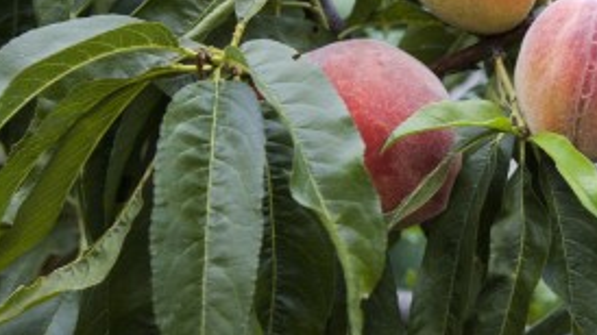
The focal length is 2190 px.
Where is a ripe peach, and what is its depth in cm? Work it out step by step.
Pixel: (384, 109)
Edge pixels: (354, 40), (434, 214)
Span in pixels = √((434 − 354)² + (214 − 40)²) = 192 px
Physical span ≈ 6.9 cm
Distance = focal length × physical span / span in pixels = 2190 × 6.9 / 192 = 78.7 cm
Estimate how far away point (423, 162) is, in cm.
79.5
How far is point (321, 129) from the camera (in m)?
0.726
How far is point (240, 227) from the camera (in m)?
0.710
